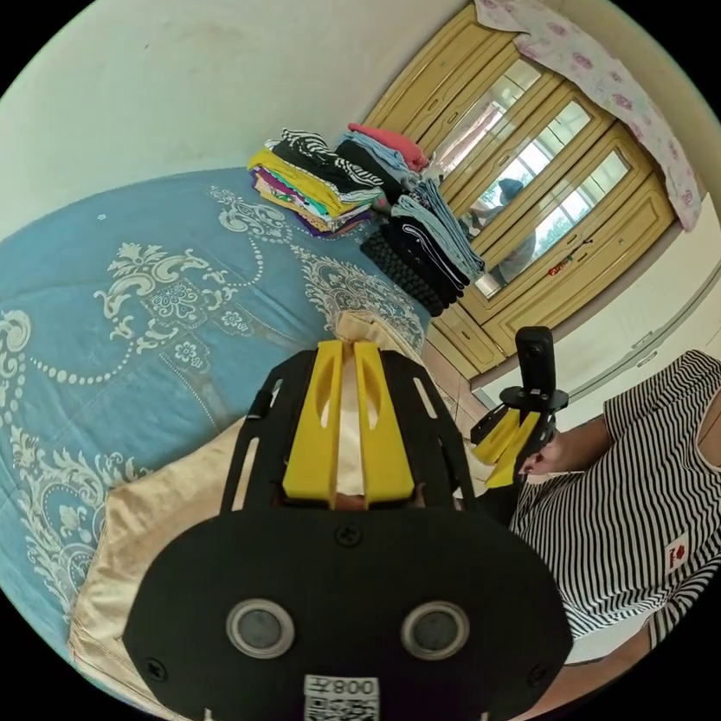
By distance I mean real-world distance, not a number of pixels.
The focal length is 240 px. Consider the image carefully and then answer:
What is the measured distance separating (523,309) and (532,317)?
0.584 feet

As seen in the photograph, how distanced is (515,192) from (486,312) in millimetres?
1409

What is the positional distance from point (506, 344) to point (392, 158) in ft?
8.319

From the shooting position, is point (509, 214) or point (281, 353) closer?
point (281, 353)

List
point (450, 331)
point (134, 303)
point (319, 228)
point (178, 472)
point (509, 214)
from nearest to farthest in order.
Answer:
point (178, 472) → point (134, 303) → point (319, 228) → point (509, 214) → point (450, 331)

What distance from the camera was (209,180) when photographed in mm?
1011

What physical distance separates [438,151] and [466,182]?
0.429 metres

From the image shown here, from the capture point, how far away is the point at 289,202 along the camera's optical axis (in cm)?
120.1

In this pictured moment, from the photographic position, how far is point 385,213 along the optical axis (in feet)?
5.670

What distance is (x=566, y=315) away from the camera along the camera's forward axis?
2.324 meters

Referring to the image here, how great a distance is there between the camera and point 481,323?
2786 mm

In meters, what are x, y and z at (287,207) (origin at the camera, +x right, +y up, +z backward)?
(-0.424, 0.904, -1.224)

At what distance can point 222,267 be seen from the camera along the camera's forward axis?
2.671ft

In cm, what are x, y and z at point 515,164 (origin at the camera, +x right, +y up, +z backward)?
(160.6, 196.9, -167.2)

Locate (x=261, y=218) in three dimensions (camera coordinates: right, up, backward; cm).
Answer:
(-52.4, 75.8, -110.0)

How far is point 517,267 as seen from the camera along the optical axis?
228.2 cm

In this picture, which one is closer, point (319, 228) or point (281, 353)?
point (281, 353)

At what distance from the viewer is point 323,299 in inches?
40.69

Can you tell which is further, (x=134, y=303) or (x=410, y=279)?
(x=410, y=279)

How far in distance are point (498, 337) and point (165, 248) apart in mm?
3296

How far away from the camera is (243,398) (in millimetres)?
640

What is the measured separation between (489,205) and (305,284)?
7.482 ft

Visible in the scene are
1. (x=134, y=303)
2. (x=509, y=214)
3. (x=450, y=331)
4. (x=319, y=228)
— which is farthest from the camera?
(x=450, y=331)
